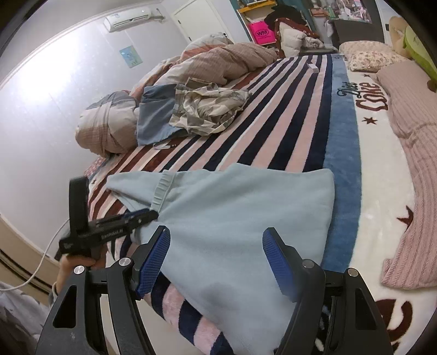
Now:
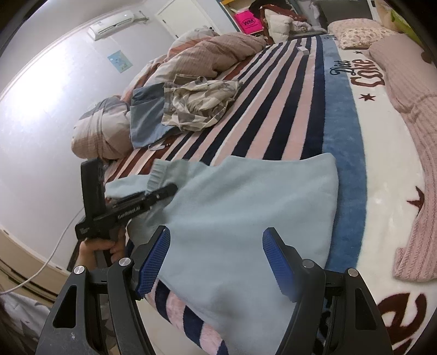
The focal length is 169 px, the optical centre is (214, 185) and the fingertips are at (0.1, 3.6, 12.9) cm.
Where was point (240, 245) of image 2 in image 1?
[241, 246]
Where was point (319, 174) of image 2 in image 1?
[317, 187]
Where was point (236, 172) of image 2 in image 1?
[241, 180]
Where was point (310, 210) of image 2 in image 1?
[307, 220]
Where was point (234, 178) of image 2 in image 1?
[237, 185]
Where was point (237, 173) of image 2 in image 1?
[241, 180]
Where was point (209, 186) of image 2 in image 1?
[212, 191]
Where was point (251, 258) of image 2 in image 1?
[251, 259]
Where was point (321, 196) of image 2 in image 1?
[318, 207]
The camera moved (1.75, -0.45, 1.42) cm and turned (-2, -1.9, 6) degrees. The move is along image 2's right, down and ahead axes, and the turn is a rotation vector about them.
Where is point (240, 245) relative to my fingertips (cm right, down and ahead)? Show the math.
Same point in image 1: (241, 246)
Lens distortion: too large to triangulate
Depth by eye ≈ 18.1 cm
Right of the camera ≈ 2.9 cm
Down from the camera ≈ 6.7 cm
From the fingertips = (right, down, depth) − fingertips = (2.9, 6.7, 18.1) − (0.1, 3.6, 12.9) = (2.8, 3.1, 5.2) cm
If I closed now, would that point be between the fingertips? no
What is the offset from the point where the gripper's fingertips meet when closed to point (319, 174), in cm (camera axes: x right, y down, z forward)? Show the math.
Same point in image 1: (317, 187)
Lens distortion: too large to triangulate
Depth by eye ≈ 17.3 cm
Right of the camera ≈ 12.6 cm
Down from the camera ≈ -1.4 cm
From the fingertips = (right, down, depth) − fingertips = (12.6, -1.4, 17.3) − (0.1, 3.6, 12.9) = (12.5, -5.0, 4.4) cm
If I closed now, would that point be between the fingertips? no
